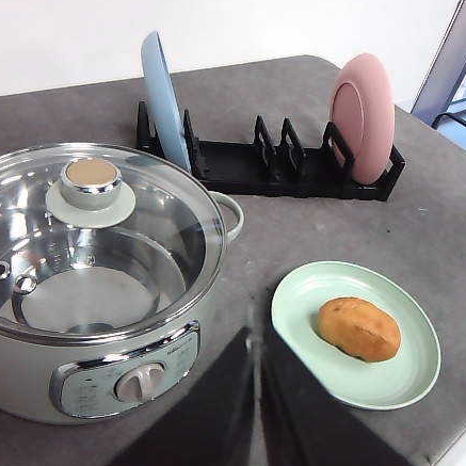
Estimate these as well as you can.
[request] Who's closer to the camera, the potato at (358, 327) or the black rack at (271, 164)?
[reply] The potato, it seems.
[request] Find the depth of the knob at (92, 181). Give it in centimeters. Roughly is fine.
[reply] The knob at (92, 181) sits about 38 cm away.
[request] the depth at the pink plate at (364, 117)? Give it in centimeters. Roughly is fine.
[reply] 70 cm from the camera.
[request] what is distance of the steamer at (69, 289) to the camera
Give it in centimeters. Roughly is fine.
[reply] It's about 51 cm away.
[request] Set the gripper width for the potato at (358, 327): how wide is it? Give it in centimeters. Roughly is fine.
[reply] 6 cm or so.
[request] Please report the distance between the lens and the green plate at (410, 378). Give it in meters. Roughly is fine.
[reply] 0.55 m from the camera.
